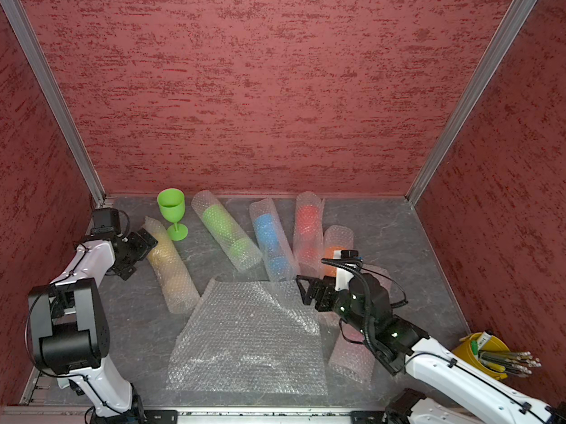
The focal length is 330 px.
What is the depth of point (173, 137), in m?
1.058
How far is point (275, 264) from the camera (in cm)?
95.7
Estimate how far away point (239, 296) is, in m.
0.967
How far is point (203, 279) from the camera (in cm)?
100.8
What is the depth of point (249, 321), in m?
0.923
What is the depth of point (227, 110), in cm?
97.9
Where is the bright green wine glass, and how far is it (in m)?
(172, 201), 1.067 m
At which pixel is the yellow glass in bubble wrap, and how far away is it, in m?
(179, 287), 0.896 m
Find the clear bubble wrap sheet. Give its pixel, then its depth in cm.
(236, 328), 90.6 cm
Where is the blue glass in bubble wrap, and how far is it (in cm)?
(278, 255), 97.6 cm
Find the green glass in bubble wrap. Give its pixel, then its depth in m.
(240, 252), 0.984 m
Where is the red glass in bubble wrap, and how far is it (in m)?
(308, 230), 1.039 m
